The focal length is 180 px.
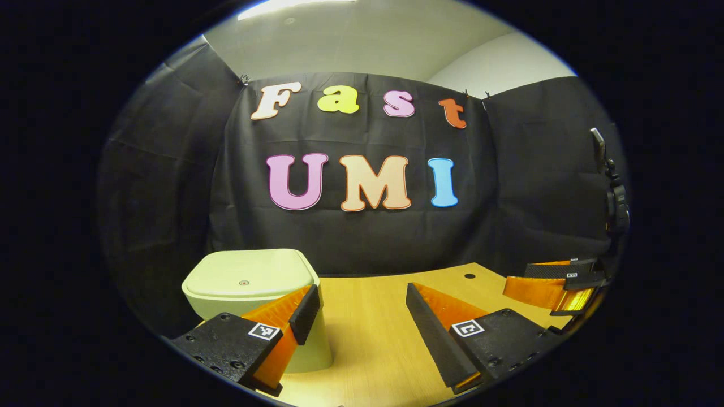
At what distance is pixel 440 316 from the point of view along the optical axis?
8.3 centimetres

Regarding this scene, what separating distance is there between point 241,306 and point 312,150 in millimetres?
778

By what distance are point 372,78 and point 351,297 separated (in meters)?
1.248

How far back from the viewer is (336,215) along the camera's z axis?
80.8 cm

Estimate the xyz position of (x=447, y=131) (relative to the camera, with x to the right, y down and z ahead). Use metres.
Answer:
(0.477, -0.474, 0.836)

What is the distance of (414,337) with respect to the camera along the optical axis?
0.330 meters

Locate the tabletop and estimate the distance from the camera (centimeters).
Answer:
(368, 339), 33.6 centimeters

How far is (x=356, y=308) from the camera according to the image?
488 mm

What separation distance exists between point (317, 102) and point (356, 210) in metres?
0.677

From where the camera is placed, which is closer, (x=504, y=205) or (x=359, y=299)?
(x=359, y=299)

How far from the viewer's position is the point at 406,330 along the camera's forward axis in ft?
1.193

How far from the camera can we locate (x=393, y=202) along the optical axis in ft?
2.757

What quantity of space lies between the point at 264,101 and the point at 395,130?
751 mm

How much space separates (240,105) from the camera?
68.0 centimetres

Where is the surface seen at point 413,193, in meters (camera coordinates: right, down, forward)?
(0.252, -0.069, 0.847)

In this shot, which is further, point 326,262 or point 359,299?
point 326,262

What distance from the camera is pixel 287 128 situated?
75.4 centimetres
